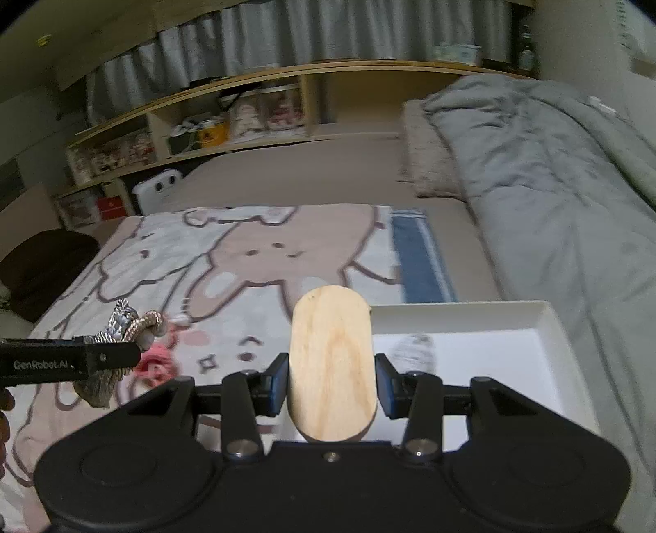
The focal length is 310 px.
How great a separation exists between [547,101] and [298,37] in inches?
41.93

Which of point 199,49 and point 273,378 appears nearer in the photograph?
point 273,378

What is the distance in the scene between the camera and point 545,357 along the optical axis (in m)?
0.323

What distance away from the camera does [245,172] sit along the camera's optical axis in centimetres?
92.0

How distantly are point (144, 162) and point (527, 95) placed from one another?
5.216ft

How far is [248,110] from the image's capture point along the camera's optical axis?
3.599 ft

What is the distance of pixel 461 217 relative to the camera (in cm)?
65.5

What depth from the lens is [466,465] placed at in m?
0.047

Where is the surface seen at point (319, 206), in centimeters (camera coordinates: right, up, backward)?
(-3.5, 17.1, -65.6)

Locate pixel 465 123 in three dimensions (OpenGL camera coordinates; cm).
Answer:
(31.5, 39.1, -61.9)

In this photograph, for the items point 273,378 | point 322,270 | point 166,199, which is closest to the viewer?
point 273,378

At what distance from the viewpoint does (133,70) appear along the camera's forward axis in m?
1.096

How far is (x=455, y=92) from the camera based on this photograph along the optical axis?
2.061 feet

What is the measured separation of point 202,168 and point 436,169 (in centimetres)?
83.7

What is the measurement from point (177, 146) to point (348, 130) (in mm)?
785

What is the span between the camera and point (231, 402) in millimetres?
75

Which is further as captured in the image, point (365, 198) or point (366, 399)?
point (365, 198)

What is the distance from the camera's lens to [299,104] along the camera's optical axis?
1035mm

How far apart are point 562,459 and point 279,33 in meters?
1.563

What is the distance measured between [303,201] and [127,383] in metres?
0.569

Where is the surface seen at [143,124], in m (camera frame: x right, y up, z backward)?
(-0.980, 0.819, -1.180)

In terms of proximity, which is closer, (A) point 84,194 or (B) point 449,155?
(B) point 449,155

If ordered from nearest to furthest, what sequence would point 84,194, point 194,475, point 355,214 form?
1. point 194,475
2. point 355,214
3. point 84,194
